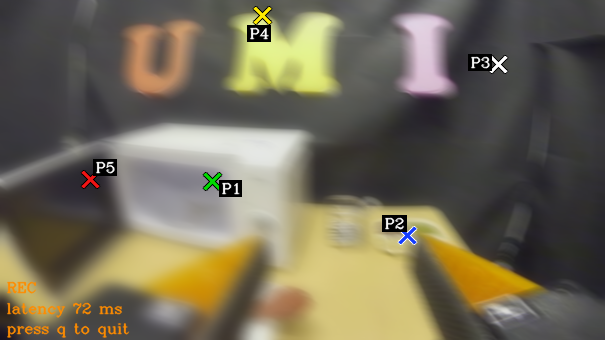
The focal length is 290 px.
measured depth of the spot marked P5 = 498 mm
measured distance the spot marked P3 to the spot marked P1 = 1004 mm
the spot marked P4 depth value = 830 mm
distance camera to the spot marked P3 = 694 mm
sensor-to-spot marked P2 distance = 624 mm
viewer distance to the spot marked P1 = 842 mm
